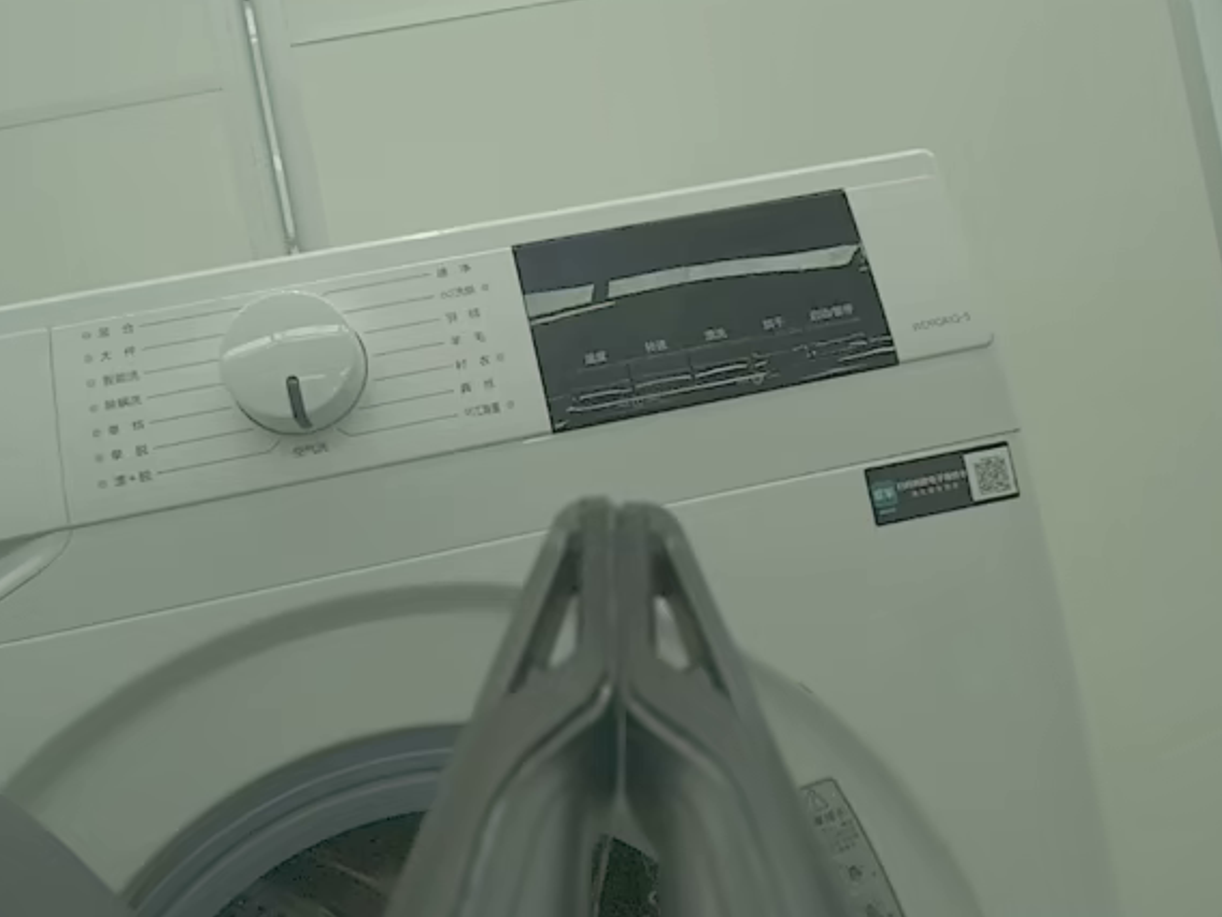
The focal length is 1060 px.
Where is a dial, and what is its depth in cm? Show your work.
Location: (293, 360)
Edges: (240, 312), (345, 417)
Span in pixels = sqrt((345 - 240)**2 + (417 - 312)**2) = 148 px
Real span ~ 5.2 cm
Distance from the camera = focal length * real span / span in pixels = 1060 * 5.2 / 148 = 37.2 cm
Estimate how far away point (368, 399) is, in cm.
36.7
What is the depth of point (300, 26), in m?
0.87
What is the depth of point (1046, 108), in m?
0.95
